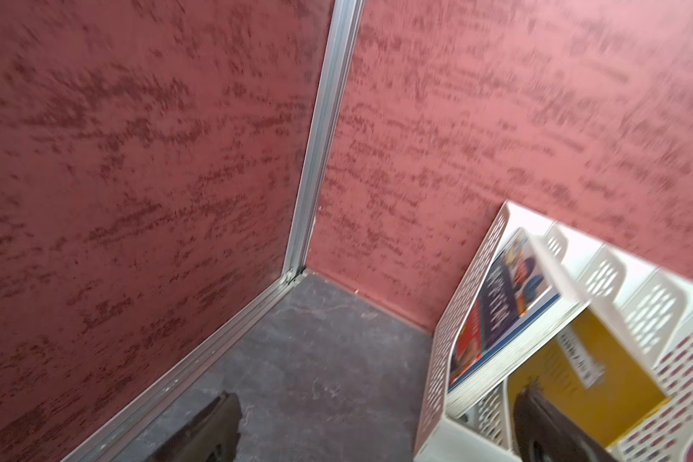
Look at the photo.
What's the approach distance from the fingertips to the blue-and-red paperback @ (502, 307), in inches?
Looks like 9.4 inches.
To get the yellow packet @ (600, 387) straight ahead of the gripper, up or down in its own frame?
It's down.
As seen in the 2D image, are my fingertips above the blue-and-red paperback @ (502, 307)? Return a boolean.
False.
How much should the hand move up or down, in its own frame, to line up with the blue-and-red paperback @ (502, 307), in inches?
It's 6.1 inches down.
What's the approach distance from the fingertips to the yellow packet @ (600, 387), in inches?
Looks like 5.4 inches.
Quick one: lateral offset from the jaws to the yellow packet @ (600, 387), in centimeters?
It comes to 23.0 centimeters to the right.
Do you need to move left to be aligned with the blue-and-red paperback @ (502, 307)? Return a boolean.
false
